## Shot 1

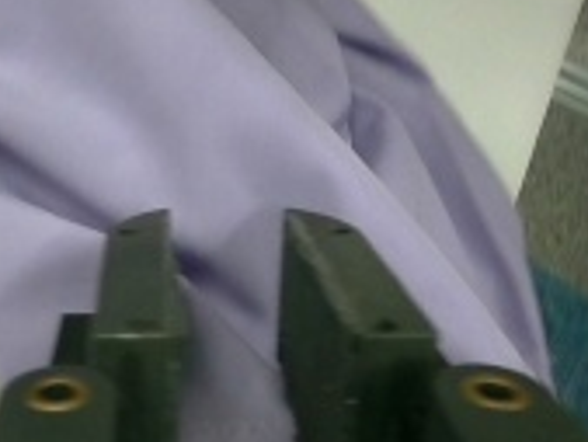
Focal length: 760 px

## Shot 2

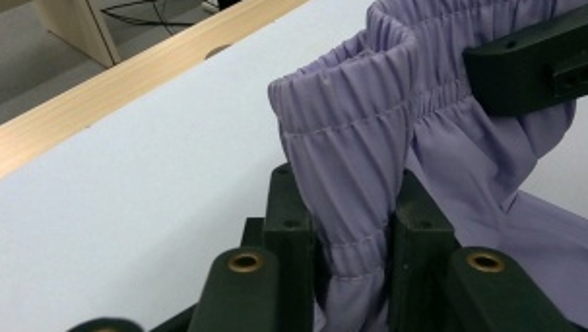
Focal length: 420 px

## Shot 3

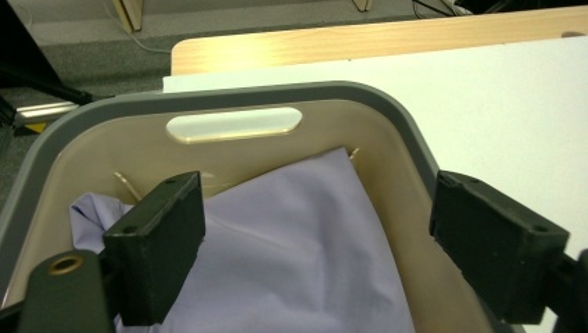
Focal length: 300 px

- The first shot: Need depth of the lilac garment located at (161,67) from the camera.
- 4.5 in.
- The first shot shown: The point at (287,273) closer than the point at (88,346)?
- Nope.
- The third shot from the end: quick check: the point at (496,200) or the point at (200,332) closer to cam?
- The point at (200,332).
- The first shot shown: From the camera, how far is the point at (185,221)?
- 4.4 in.
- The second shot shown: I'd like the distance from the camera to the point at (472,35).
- 4.6 in.
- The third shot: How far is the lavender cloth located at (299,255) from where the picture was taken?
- 7.2 in.
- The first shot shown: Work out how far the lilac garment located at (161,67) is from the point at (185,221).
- 1.0 in.
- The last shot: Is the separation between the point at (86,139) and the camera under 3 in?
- Nope.
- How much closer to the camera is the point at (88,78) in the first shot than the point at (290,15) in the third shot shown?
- 59.4 in.
